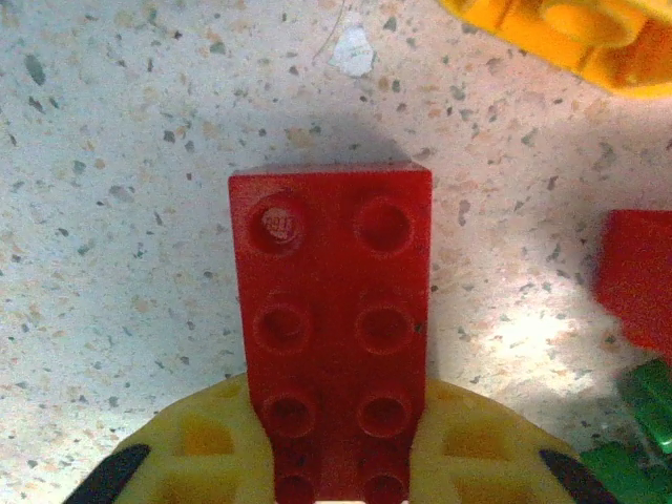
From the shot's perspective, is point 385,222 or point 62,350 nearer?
point 385,222

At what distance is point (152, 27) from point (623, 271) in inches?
3.90

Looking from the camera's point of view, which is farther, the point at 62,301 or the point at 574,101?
the point at 62,301

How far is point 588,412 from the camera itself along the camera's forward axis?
91mm

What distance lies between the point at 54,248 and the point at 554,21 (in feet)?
0.352

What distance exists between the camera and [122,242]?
0.090m

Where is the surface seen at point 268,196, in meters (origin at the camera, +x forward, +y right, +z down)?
(0.067, -0.011, -0.009)

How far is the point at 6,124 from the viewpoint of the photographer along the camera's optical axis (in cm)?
8.5

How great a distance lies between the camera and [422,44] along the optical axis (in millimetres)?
73

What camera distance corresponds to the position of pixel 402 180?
66 millimetres

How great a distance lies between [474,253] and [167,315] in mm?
69

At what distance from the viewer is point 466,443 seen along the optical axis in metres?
0.062

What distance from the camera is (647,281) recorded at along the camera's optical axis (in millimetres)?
69

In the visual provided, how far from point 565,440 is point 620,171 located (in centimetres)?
5.0

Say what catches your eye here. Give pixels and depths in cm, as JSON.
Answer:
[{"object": "red brick", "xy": [331, 315], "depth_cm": 7.4}]

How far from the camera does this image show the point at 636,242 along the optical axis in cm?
7.1

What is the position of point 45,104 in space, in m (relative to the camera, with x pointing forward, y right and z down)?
(0.083, -0.060, -0.030)
